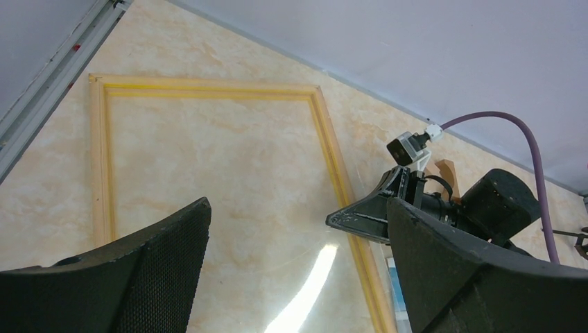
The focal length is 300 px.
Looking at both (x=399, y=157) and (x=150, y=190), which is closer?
(x=150, y=190)

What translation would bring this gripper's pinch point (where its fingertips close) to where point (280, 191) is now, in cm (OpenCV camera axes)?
(-2.7, 1.6, 28.3)

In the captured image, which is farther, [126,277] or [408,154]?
[408,154]

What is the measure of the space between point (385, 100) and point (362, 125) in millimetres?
101

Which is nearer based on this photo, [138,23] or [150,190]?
[150,190]

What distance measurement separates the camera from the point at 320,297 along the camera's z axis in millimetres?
394

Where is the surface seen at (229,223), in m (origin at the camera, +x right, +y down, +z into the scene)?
(-0.089, 0.073, 0.385)

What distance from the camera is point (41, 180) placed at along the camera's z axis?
320 millimetres

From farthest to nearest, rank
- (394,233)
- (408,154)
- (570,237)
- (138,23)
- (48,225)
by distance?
(570,237) > (138,23) > (408,154) > (48,225) > (394,233)

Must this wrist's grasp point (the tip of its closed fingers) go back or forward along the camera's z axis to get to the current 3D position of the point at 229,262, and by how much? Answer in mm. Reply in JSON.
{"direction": "forward", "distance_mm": 217}

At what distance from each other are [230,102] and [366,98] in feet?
0.890

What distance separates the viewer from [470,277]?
76 mm

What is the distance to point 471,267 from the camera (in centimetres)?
7.5

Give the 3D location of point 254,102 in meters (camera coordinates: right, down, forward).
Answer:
(-0.070, -0.102, 0.475)

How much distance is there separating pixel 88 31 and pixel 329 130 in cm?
38.2

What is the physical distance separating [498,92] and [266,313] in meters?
0.568

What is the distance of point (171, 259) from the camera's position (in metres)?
0.102

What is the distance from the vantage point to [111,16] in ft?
1.443

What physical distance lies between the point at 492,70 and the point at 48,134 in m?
0.674

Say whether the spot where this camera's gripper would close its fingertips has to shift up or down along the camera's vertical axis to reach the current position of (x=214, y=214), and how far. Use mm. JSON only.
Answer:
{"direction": "down", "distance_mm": 42}

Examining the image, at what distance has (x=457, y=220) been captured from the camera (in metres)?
0.369

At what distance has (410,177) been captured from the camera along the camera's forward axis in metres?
0.382

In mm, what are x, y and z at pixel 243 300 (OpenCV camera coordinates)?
(-66, 159, 356)

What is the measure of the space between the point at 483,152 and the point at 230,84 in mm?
576

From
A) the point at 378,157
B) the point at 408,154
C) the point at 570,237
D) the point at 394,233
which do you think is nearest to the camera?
the point at 394,233

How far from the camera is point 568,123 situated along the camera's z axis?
607 mm

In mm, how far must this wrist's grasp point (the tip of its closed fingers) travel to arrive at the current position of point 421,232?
62
